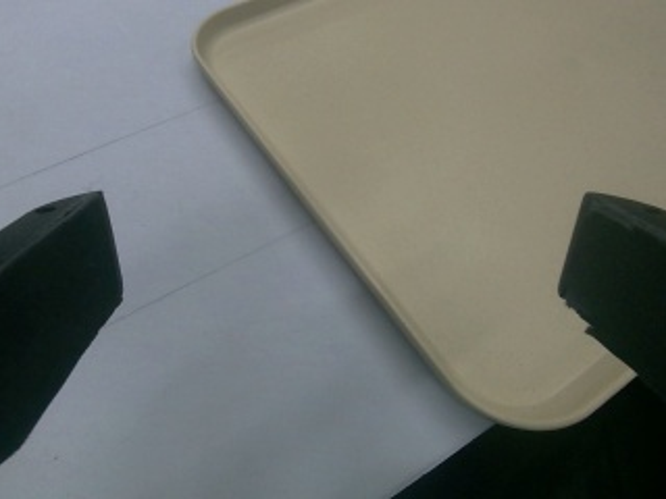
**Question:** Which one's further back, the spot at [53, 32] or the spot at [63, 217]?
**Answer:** The spot at [53, 32]

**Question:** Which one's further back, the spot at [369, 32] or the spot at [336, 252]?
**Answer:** The spot at [369, 32]

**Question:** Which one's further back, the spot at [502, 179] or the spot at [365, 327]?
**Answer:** The spot at [502, 179]

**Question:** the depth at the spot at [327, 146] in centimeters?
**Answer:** 22.4 cm

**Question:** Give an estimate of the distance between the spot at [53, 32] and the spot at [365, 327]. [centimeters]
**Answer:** 24.4 cm

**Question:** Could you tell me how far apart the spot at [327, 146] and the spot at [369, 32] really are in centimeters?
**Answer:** 8.9 cm

